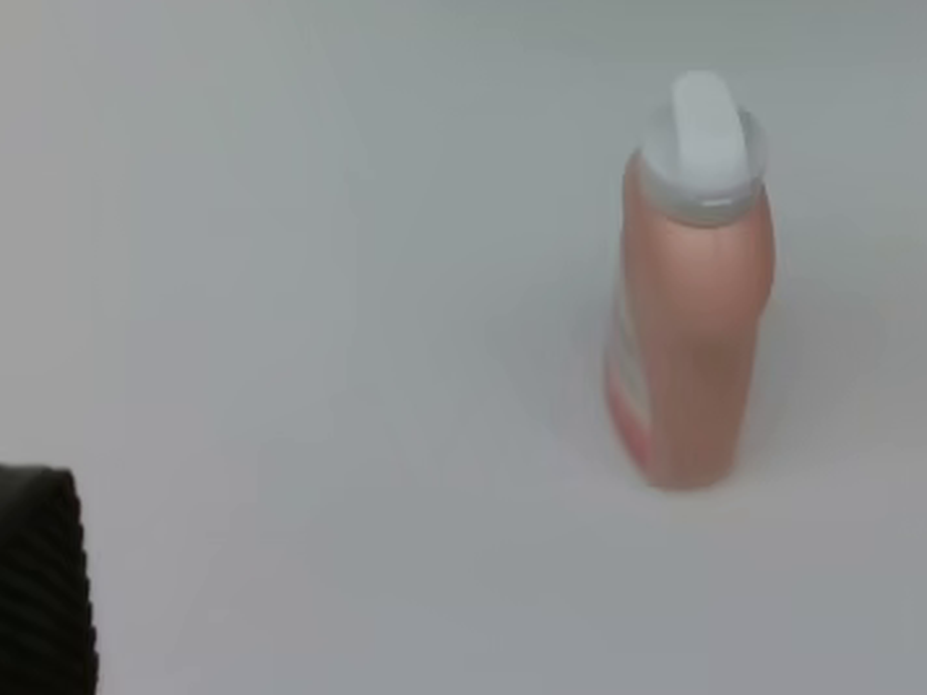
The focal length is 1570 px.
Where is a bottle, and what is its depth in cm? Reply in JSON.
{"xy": [693, 282], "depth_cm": 34.0}
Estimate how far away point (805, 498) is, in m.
0.402
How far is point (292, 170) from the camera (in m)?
0.463
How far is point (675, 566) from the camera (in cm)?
39.0
